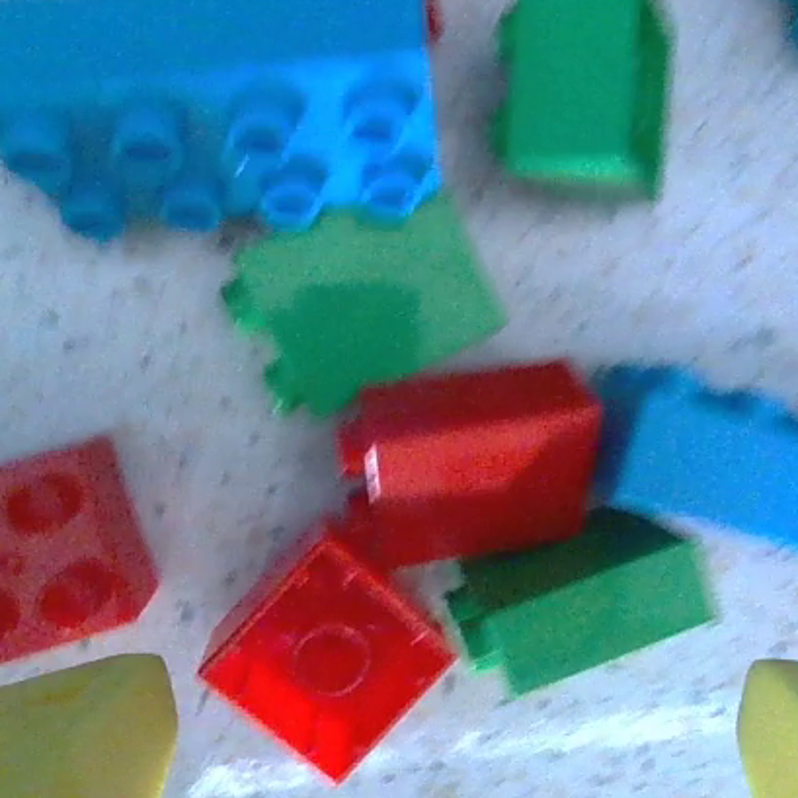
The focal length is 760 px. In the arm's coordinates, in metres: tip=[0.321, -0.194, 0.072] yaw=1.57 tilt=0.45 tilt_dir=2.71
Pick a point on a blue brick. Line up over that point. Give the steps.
Blue brick: pixel (252, 88)
Going straight down, the gripper lands at: (414, 606)
Offset right in the picture: about -0.024 m
Offset up in the picture: about 0.078 m
Picture right, in the arm's axes = (cos(yaw), sin(yaw)) = (cos(1.57), sin(1.57)) = (0.001, 1.000)
Picture up, in the arm's axes = (-sin(yaw), cos(yaw)) = (-1.000, 0.001)
Move = offset right * picture right + offset up * picture up = -0.024 * (0.001, 1.000) + 0.078 * (-1.000, 0.001) = (-0.078, -0.024) m
New position = tip + move = (0.321, -0.194) + (-0.078, -0.024) = (0.243, -0.218) m
Distance to move = sqrt((-0.078)^2 + (-0.024)^2) = 0.082 m
Already lined up (within 0.02 m)? 0.082 >= 0.02, so no
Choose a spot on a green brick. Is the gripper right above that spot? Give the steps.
Green brick: pixel (551, 613)
Going straight down, the gripper lands at: (414, 606)
Offset right in the picture: about 0.022 m
Offset up in the picture: about 0.001 m
Picture right, in the arm's axes = (cos(yaw), sin(yaw)) = (cos(1.57), sin(1.57)) = (0.001, 1.000)
Picture up, in the arm's axes = (-sin(yaw), cos(yaw)) = (-1.000, 0.001)
Move = offset right * picture right + offset up * picture up = 0.022 * (0.001, 1.000) + 0.001 * (-1.000, 0.001) = (-0.001, 0.022) m
New position = tip + move = (0.321, -0.194) + (-0.001, 0.022) = (0.320, -0.172) m
Distance to move = sqrt((-0.001)^2 + 0.022^2) = 0.022 m
Lined up (within 0.02 m)? 0.022 >= 0.02, so no
